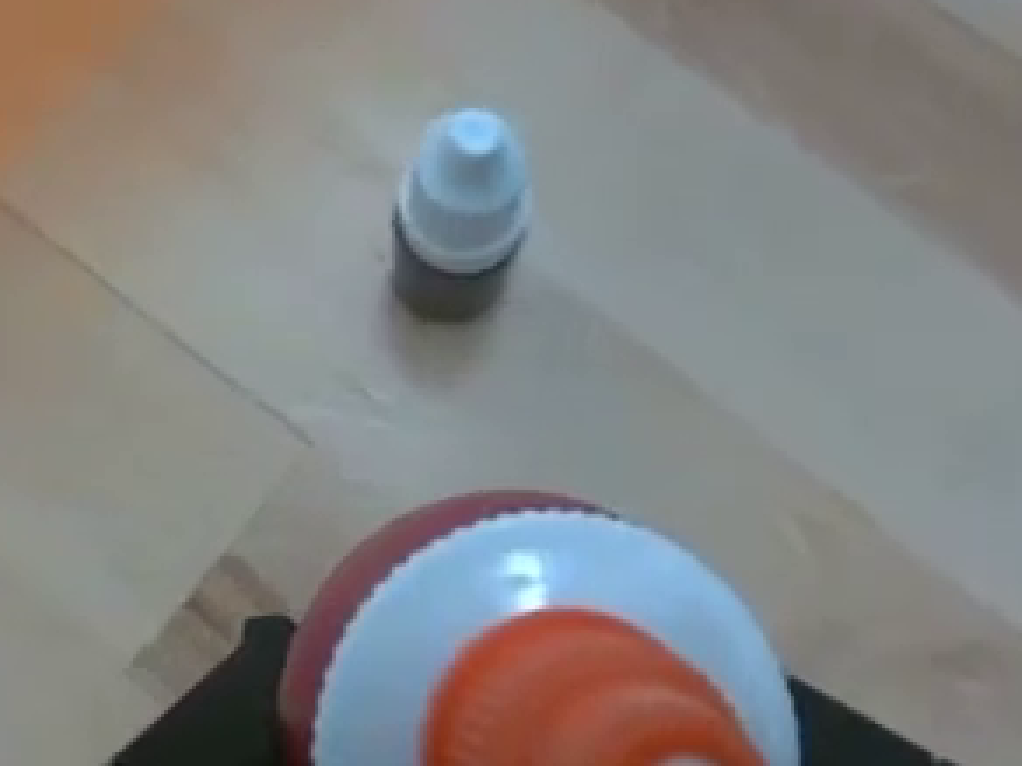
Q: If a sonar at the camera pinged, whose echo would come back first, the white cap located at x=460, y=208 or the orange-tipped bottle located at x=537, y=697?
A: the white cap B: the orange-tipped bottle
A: B: the orange-tipped bottle
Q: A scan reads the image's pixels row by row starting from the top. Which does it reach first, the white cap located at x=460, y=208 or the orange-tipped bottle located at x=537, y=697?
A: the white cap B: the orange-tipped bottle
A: A: the white cap
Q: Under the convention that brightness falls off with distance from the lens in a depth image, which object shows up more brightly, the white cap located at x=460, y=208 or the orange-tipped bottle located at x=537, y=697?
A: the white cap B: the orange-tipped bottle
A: B: the orange-tipped bottle
